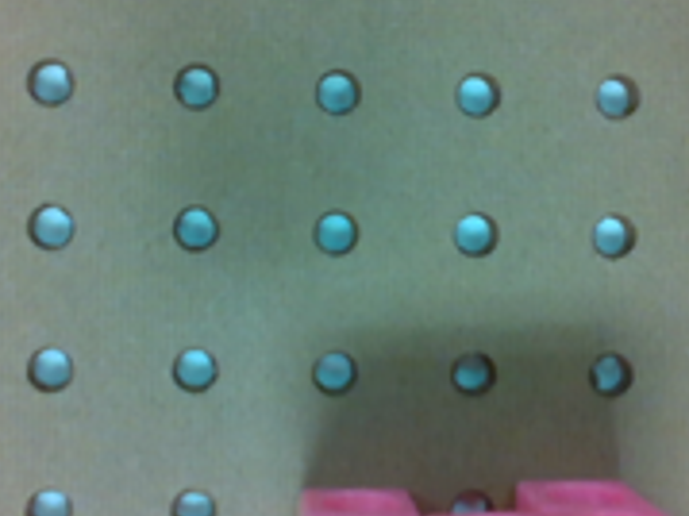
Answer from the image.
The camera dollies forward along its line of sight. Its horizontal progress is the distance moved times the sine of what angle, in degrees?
4
